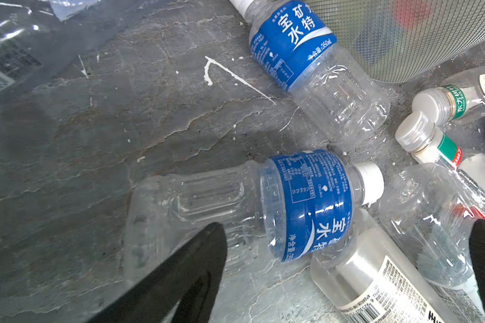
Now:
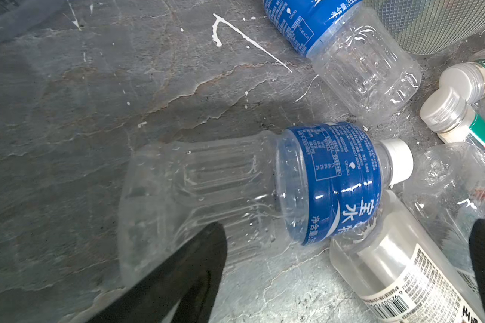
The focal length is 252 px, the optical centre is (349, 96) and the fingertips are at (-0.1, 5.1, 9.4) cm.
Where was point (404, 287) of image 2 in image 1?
[374, 294]
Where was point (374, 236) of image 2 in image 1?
[349, 251]
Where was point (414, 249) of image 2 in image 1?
[384, 260]
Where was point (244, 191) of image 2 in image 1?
[231, 214]
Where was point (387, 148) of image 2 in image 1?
[360, 171]
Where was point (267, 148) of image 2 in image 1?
[250, 177]
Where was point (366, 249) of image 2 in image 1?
[341, 263]
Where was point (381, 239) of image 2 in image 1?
[353, 253]
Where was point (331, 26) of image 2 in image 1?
[308, 67]
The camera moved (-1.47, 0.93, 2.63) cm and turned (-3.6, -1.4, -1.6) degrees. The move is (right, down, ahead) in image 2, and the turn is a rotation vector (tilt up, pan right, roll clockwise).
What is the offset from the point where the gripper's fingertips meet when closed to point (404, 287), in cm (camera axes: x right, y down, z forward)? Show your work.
Match in image 1: (374, 294)
Lens distortion: small
Corrected for the turn = (374, 294) rotated by (3.6, 1.4, 1.6) degrees = (374, 271)
Disparity in x = 374 - 404 = -30 px
Pixels from centre = 374 - 349 = 25 px
Depth = (focal length * move right - pixels from centre * move ahead) / disparity = (252 * (-1.47) - 25 * 2.63) / (-30) = (-370.44 - 65.75) / (-30) = -436.19 / (-30) = 14.5 cm
Right of the camera ≈ 3.2 cm
Down from the camera ≈ 10.3 cm
Offset = (right, down, depth) - fingertips = (3.2, 10.3, 14.5) - (-0.1, 5.1, 9.4) = (3.3, 5.2, 5.1) cm
Would the fingertips close on that exact spot? no
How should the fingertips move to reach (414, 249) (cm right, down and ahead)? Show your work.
Match in image 1: (384, 260)
Lens distortion: small
Corrected for the turn = (384, 260) rotated by (3.6, 1.4, 1.6) degrees = (385, 240)
Disparity in x = 385 - 414 = -29 px
Pixels from centre = 385 - 349 = 36 px
Depth = (focal length * move right - pixels from centre * move ahead) / disparity = (252 * (-1.47) - 36 * 2.63) / (-29) = (-370.44 - 94.68) / (-29) = -465.12 / (-29) = 16.0 cm
Right of the camera ≈ 4.2 cm
Down from the camera ≈ 9.1 cm
Offset = (right, down, depth) - fingertips = (4.2, 9.1, 16.0) - (-0.1, 5.1, 9.4) = (4.3, 4.0, 6.6) cm
Would the fingertips close on that exact spot? no
